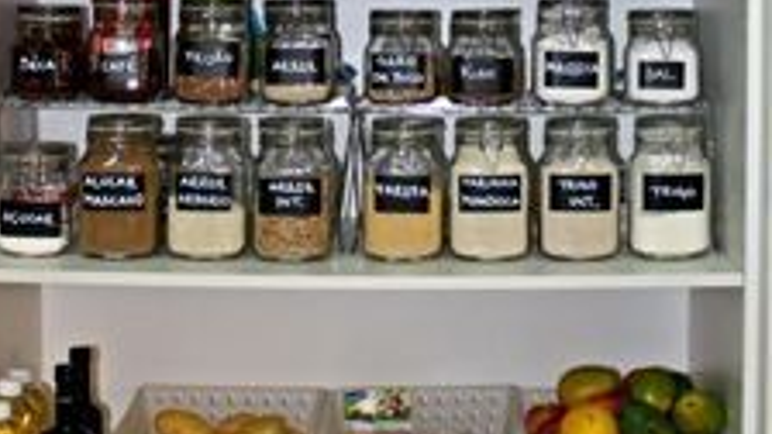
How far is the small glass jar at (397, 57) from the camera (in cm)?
256.8
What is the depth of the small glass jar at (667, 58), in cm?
256.2
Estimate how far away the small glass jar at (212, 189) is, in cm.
257.4
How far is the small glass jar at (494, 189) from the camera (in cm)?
255.1
